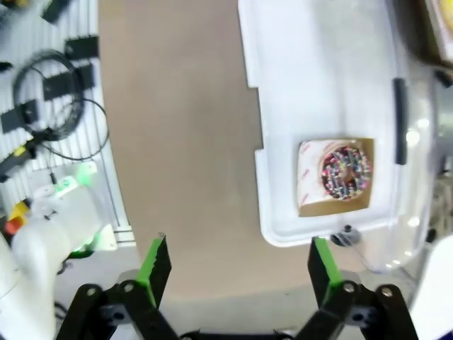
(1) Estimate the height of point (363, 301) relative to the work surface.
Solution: Its height is 35.3 cm.
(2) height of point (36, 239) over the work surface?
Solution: It's 8.7 cm up.
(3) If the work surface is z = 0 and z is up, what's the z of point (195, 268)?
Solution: Its height is 0.0 cm.
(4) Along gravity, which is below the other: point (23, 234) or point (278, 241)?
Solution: It's point (278, 241).
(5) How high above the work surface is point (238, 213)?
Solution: It's 0.0 cm up.
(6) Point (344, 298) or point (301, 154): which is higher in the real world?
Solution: Point (344, 298) is higher.
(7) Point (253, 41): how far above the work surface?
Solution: It's 2.0 cm up.
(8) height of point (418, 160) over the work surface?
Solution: It's 1.6 cm up.
